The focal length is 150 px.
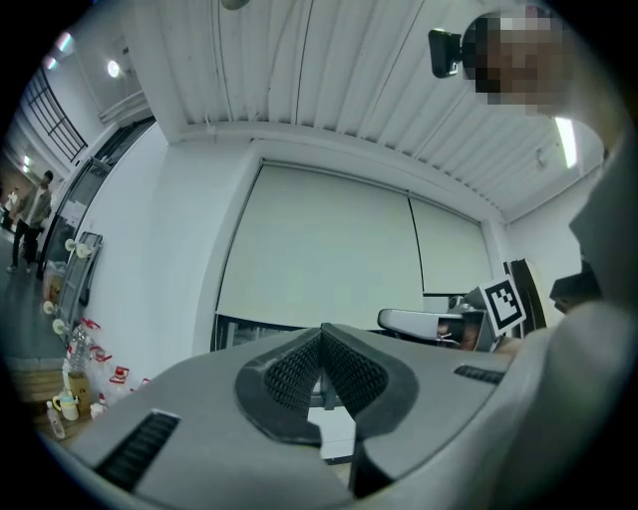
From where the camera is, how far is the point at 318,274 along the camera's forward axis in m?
1.058

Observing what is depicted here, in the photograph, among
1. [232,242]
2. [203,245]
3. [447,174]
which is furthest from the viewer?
[447,174]

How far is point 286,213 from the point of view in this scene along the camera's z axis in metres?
1.174

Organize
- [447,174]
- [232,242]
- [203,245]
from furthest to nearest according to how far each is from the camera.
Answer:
1. [447,174]
2. [232,242]
3. [203,245]

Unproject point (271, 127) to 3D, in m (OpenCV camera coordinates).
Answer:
(-0.446, -1.177, 1.118)

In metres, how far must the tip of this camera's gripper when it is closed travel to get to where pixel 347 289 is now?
0.984

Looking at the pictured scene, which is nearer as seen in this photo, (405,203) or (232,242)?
(232,242)

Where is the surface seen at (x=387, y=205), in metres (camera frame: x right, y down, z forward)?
(0.673, -0.481, 1.378)

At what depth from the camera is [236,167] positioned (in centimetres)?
102.3

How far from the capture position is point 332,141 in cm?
117.6

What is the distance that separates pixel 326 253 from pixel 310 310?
16.76 inches

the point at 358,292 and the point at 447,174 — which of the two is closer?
the point at 358,292

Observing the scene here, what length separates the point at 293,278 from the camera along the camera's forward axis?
102.1cm

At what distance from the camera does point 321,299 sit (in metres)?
1.005

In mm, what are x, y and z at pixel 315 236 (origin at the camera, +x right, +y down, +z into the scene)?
(-31, -135, 1147)

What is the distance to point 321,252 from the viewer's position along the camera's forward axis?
1114 millimetres

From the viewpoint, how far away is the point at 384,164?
130.7 cm

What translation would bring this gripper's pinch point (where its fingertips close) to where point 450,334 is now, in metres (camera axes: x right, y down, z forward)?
(0.138, 0.037, 0.014)

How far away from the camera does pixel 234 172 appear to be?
3.294 feet

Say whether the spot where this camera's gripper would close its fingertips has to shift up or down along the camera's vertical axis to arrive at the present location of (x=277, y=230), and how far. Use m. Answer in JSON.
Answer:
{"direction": "up", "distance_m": 0.233}

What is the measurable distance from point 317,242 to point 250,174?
836mm

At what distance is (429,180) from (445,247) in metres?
0.767

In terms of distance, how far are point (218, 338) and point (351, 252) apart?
47.45 inches

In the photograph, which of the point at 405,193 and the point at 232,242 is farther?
the point at 405,193

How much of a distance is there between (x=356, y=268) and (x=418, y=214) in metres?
1.006

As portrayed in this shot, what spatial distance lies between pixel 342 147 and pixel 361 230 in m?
0.804

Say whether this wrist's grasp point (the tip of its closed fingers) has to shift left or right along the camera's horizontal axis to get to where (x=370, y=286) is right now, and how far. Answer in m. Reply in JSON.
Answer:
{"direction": "right", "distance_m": 0.376}
